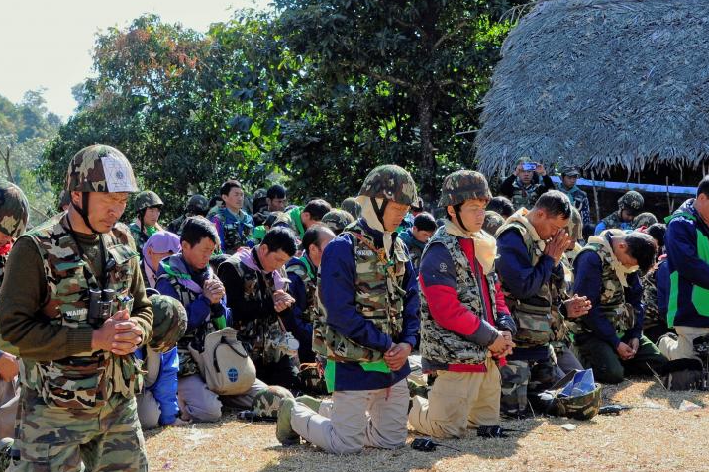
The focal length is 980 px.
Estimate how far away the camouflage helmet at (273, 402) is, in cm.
804.7
